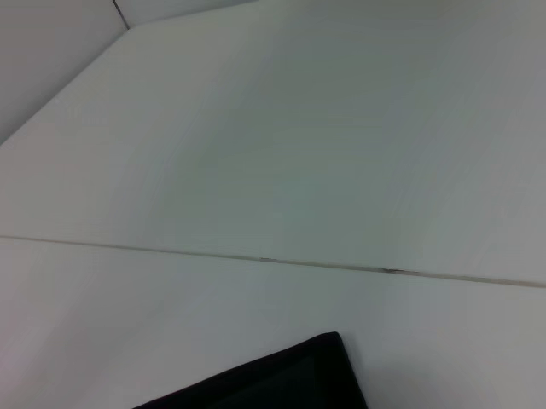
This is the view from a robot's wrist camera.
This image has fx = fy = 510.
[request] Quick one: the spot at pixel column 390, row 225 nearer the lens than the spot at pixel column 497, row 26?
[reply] yes
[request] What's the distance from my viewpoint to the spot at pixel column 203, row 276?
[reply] 46.1 cm
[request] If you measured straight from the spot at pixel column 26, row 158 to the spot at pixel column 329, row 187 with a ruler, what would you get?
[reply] 52.2 cm
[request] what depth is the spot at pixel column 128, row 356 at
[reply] 41.8 cm
